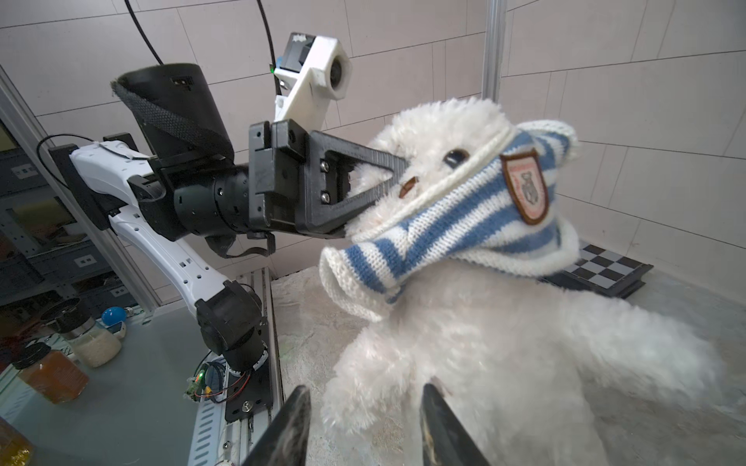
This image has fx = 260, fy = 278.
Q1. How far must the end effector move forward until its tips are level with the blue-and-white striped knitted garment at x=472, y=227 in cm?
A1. 5.0 centimeters

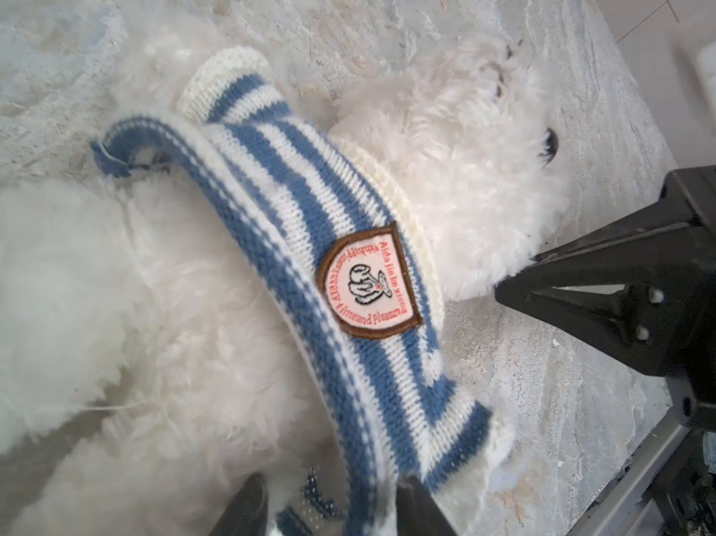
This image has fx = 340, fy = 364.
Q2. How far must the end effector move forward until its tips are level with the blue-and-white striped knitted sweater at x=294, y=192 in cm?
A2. 4.4 centimeters

